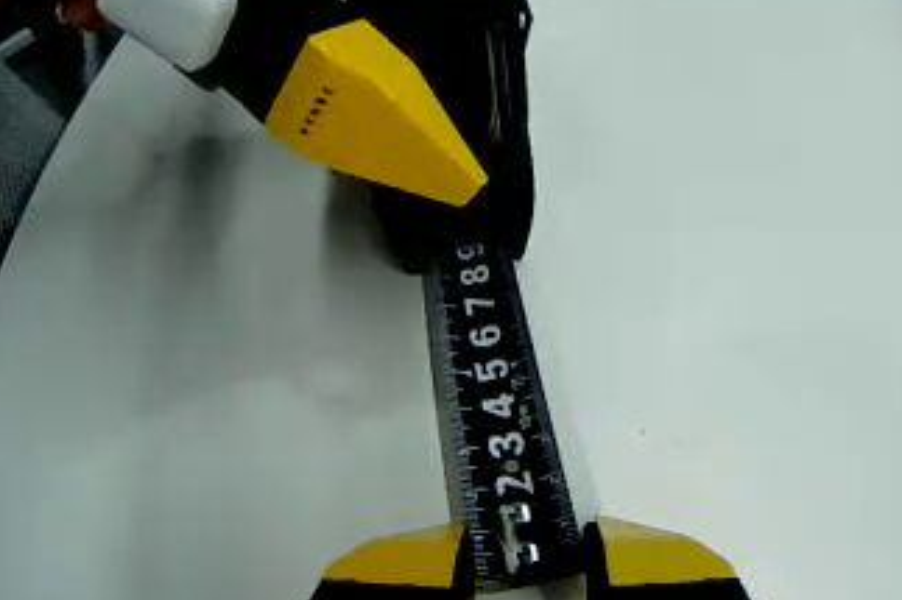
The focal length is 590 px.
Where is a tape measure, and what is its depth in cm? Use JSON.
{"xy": [504, 461], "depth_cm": 12.0}
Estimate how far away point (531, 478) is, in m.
0.118
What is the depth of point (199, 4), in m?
0.107
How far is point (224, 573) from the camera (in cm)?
11.7
